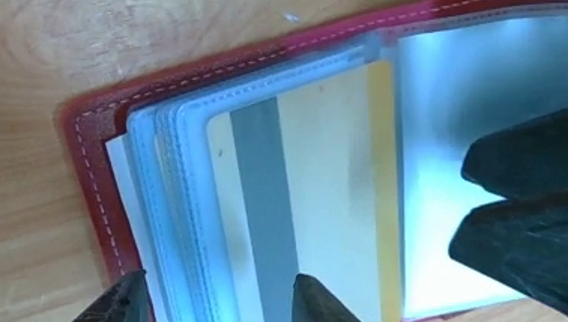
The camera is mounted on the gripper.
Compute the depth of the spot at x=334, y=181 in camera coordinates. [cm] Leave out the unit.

17.3

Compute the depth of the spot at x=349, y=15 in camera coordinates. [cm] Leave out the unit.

17.5

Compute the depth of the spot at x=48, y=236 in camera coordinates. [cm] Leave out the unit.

15.0

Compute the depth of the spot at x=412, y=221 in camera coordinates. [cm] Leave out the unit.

19.2

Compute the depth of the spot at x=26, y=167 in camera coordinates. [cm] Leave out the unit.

14.3

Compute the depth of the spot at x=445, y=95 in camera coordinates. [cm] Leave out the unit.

18.2

